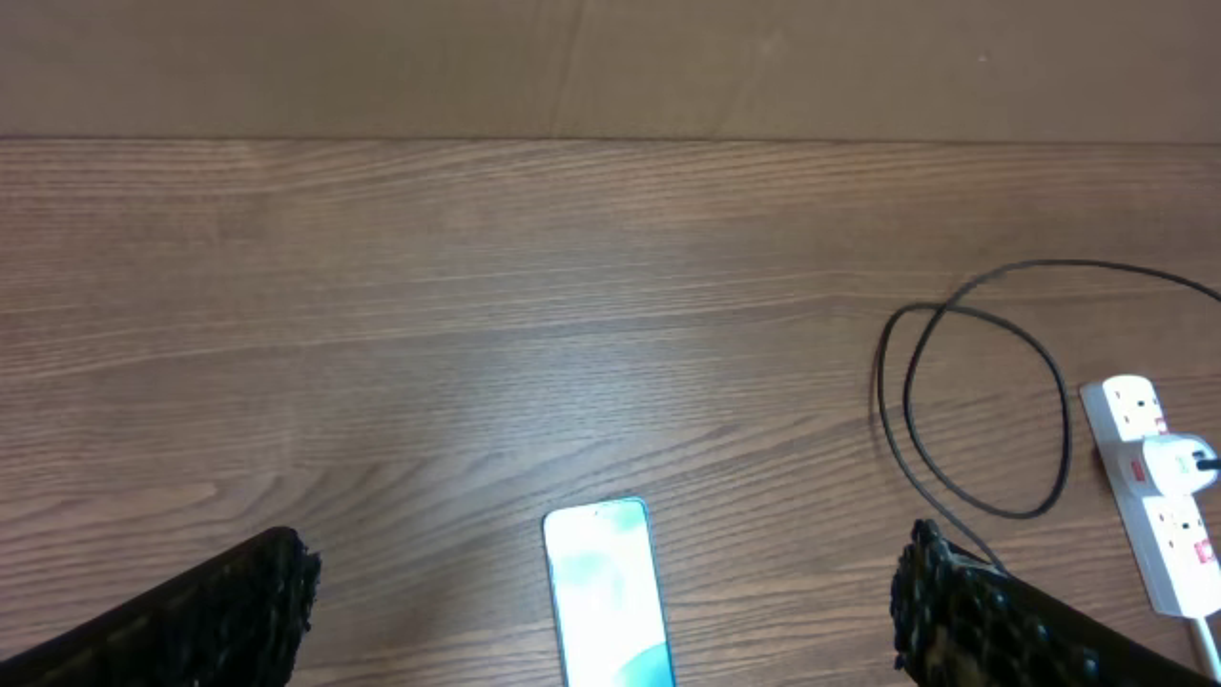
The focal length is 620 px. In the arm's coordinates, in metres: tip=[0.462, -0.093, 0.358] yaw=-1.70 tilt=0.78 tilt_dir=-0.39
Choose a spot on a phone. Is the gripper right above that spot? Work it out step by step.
Phone: pixel (596, 535)
Spot straight below the gripper: (483, 534)
Error right in the image ≈ 0.079 m
Error up in the image ≈ 0.000 m
Image right, in the arm's axes = (cos(yaw), sin(yaw)) = (cos(-1.70), sin(-1.70)) = (-0.129, -0.992)
Image up, in the arm's axes = (-sin(yaw), cos(yaw)) = (0.992, -0.129)
Move = error right × image right + error up × image up = 0.079 × (-0.129, -0.992) + 0.000 × (0.992, -0.129) = (-0.010, -0.078) m
New position = tip + move = (0.462, -0.093) + (-0.010, -0.078) = (0.452, -0.171) m
Distance to move = √((-0.010)² + (-0.078)²) = 0.079 m
Lined up (within 0.02 m)? 0.079 ≥ 0.02, so no
